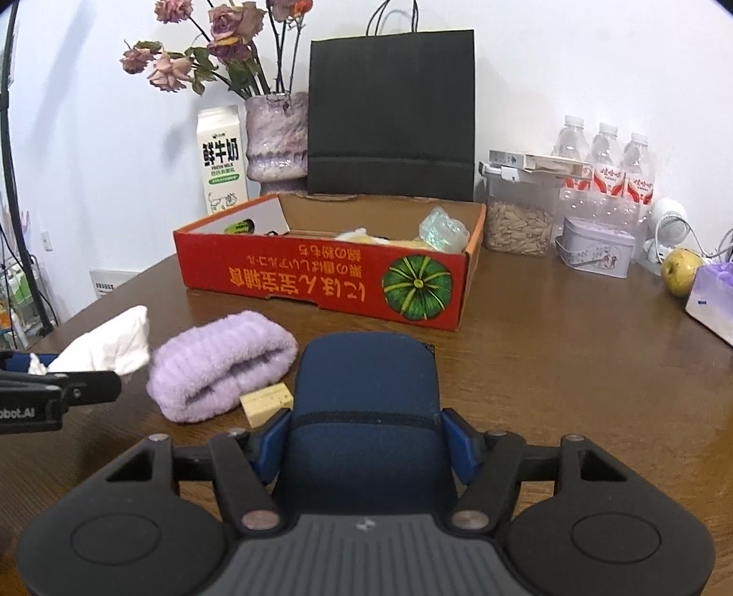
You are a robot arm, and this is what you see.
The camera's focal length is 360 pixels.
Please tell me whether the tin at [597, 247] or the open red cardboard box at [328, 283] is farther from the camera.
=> the tin
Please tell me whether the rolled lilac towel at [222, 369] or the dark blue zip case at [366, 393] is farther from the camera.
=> the rolled lilac towel
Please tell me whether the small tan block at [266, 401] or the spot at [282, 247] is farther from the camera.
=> the spot at [282, 247]
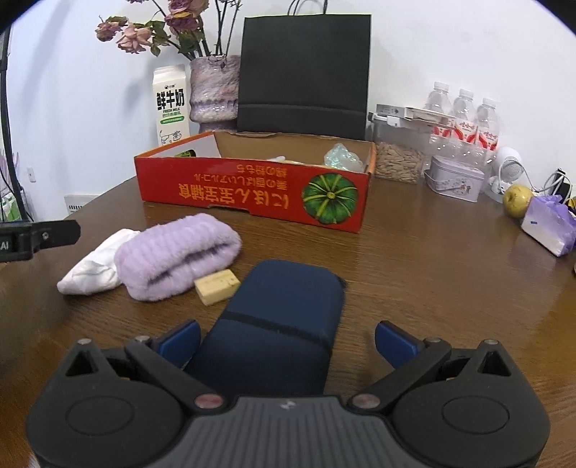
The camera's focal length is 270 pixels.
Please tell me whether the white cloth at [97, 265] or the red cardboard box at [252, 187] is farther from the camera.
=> the red cardboard box
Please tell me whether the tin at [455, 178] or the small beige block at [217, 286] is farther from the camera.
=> the tin
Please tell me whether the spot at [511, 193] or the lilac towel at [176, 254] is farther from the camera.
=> the spot at [511, 193]
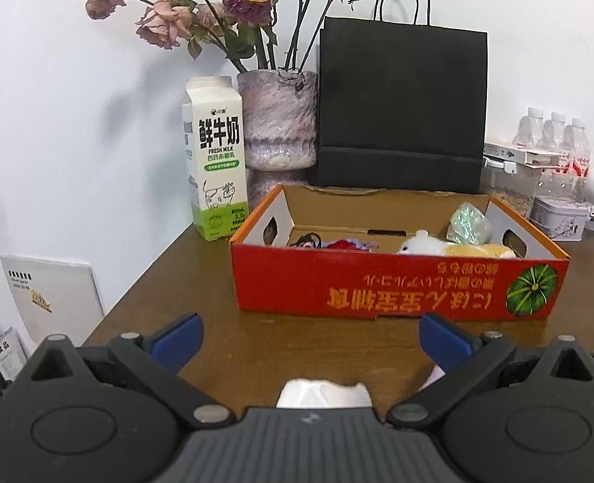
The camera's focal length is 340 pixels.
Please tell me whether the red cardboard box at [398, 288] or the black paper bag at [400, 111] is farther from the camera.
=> the black paper bag
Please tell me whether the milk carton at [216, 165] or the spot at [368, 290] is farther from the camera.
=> the milk carton at [216, 165]
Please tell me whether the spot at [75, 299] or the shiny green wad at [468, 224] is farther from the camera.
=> the spot at [75, 299]
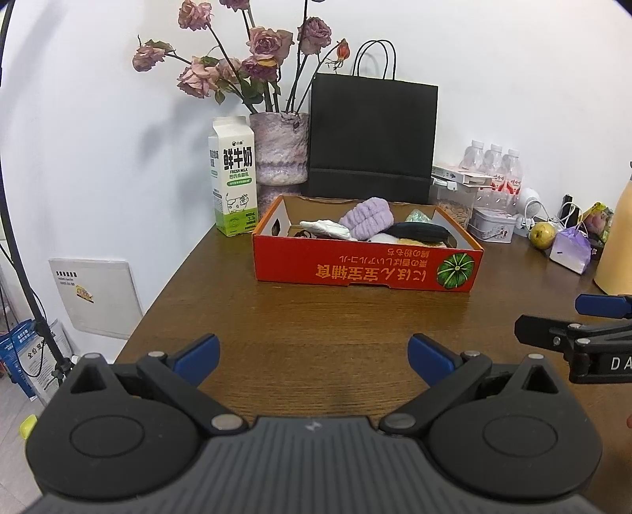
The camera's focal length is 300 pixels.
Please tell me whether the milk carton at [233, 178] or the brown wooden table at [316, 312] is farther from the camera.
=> the milk carton
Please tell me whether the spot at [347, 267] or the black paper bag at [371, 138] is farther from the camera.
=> the black paper bag at [371, 138]
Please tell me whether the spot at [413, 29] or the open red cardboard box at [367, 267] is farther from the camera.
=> the spot at [413, 29]
